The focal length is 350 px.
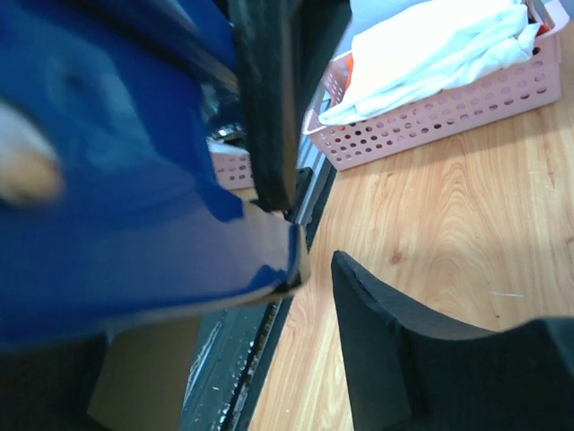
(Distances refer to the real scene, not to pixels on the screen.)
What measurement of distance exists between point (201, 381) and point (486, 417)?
40.8 centimetres

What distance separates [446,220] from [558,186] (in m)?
0.097

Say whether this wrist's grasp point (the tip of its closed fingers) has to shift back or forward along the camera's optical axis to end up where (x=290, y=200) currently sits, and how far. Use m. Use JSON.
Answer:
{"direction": "back", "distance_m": 0.077}

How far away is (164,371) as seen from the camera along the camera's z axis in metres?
0.095

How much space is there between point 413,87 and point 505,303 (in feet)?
0.751

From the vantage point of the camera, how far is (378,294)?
0.095 meters

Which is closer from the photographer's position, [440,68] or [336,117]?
[440,68]

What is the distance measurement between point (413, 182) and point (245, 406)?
1.006 ft

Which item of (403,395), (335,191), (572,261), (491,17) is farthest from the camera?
(335,191)

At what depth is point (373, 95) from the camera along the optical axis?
1.301 feet

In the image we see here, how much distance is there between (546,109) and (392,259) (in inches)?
9.13

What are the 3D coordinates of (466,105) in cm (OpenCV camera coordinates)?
(20.4, -12.1, 38.8)

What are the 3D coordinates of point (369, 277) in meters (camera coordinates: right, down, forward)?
(0.027, 0.020, 0.110)

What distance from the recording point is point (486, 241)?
31.2 cm

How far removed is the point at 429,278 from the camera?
0.320 meters

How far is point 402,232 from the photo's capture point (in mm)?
374

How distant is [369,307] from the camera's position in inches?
3.39

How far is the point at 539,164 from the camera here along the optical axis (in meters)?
0.331

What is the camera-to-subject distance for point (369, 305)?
0.087 m

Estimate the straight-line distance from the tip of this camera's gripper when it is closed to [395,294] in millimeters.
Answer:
65

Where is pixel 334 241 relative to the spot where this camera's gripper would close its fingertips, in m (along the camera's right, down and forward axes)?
(0.067, 0.014, 0.277)

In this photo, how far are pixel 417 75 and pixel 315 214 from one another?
21.3 centimetres

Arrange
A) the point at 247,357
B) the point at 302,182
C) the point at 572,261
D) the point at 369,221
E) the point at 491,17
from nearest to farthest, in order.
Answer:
1. the point at 572,261
2. the point at 491,17
3. the point at 247,357
4. the point at 369,221
5. the point at 302,182

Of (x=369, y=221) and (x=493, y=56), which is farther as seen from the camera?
(x=369, y=221)

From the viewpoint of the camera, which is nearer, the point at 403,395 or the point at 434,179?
the point at 403,395

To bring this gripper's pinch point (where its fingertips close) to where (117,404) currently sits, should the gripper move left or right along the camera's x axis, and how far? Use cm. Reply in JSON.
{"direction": "left", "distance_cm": 2.7}

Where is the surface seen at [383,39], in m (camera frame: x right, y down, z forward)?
(0.136, -0.239, 0.477)
